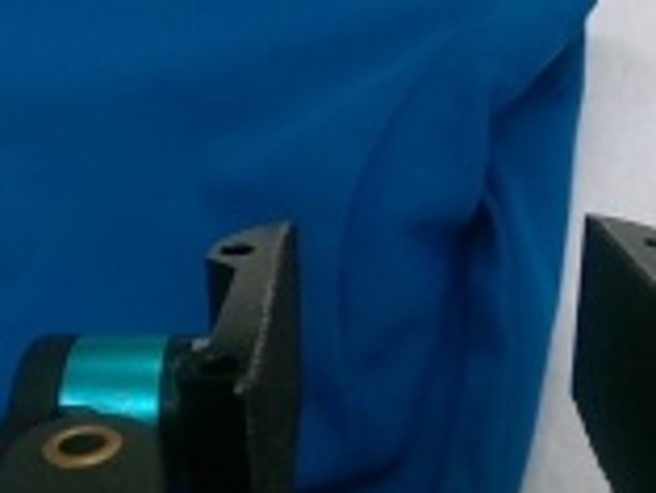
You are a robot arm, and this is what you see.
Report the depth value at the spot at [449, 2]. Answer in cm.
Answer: 18.4 cm from the camera.
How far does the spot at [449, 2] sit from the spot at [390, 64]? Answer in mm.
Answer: About 20 mm apart.
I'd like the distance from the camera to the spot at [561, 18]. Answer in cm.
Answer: I'd estimate 17.4 cm.
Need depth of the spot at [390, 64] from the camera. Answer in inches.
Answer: Close to 7.0 in.
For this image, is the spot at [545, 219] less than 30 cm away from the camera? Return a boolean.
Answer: True
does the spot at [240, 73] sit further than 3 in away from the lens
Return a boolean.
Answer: True
